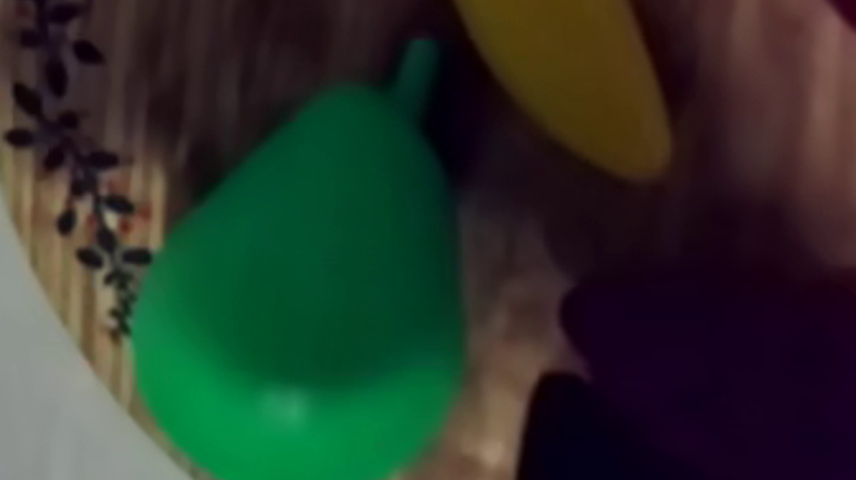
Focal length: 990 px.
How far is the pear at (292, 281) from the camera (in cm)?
18.9
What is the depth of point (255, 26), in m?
0.207
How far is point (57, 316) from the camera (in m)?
0.245
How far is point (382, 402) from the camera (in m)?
0.176
